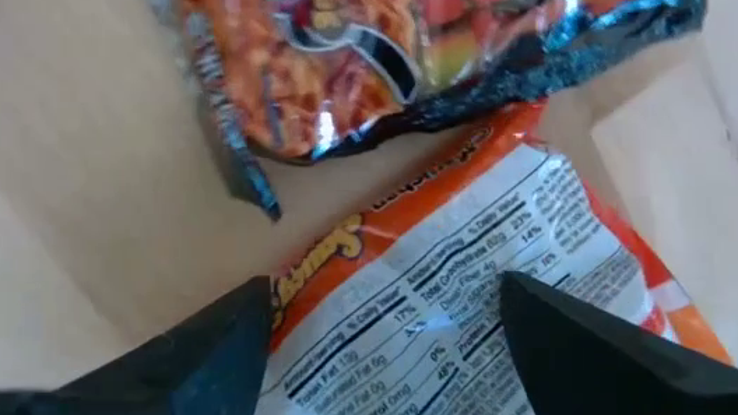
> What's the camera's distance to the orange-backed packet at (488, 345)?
About 10.4 cm.
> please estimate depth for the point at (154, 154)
About 10.8 cm.
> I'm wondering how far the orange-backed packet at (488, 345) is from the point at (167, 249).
About 8.1 cm.
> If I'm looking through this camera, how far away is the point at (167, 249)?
About 11.0 cm.
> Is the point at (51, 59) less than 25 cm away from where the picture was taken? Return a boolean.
True
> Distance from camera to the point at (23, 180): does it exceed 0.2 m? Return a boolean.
False
